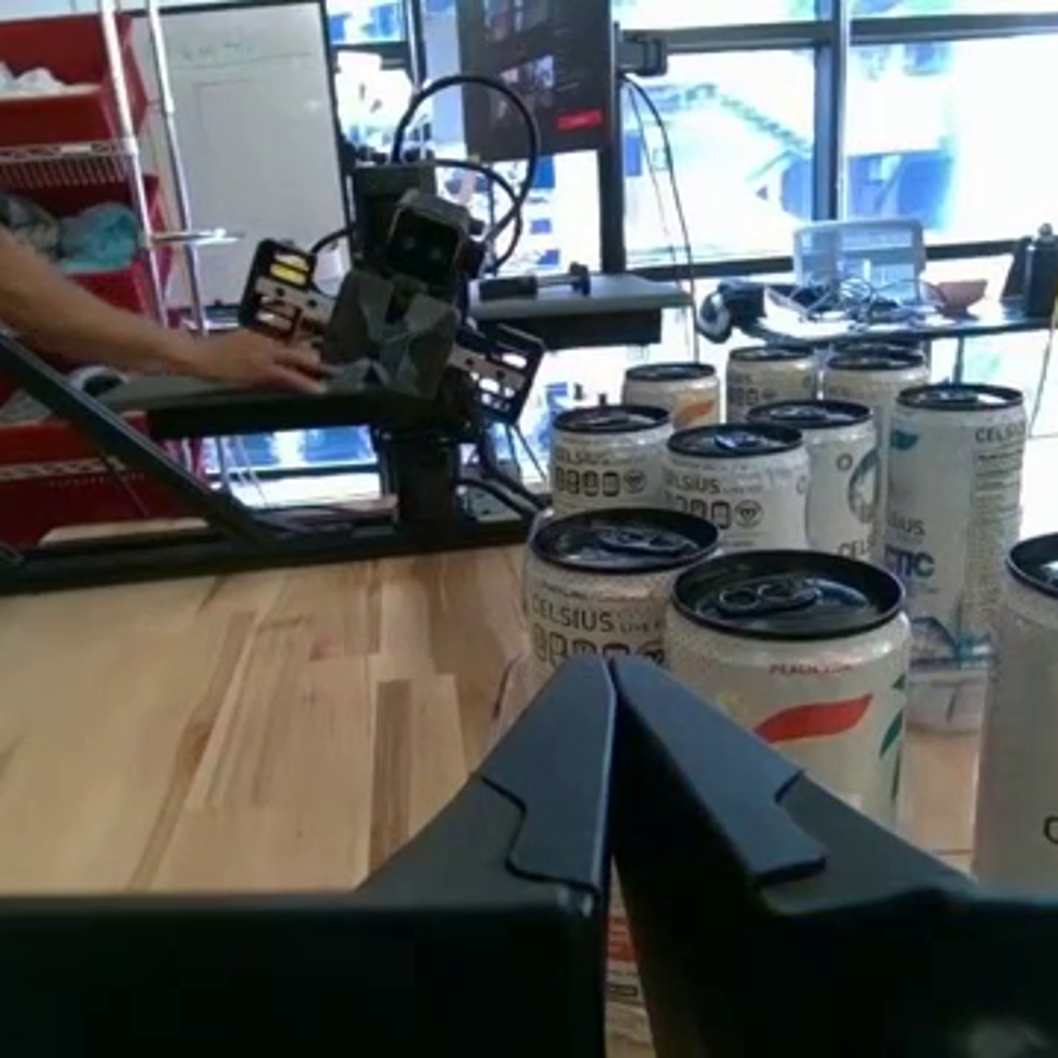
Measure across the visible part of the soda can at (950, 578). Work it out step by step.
True span ≈ 16.1 cm
Edge pixels: (944, 730), (959, 386)
Span in pixels = √((959 − 944)² + (730 − 386)²) = 344 px
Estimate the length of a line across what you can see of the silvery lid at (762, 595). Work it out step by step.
True span ≈ 5.1 cm
Edge pixels: (674, 595), (900, 595)
Span in pixels = 900 − 674 = 226 px
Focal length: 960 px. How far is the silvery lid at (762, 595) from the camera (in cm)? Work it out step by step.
Depth = focal length × true span / span in pixels = 960 × 5.1 / 226 = 21.7 cm
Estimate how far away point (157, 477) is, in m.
0.72
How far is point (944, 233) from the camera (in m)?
3.71
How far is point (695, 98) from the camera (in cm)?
345.6
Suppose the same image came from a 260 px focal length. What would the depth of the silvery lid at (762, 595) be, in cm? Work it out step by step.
Depth = focal length × true span / span in pixels = 260 × 5.1 / 226 = 5.9 cm
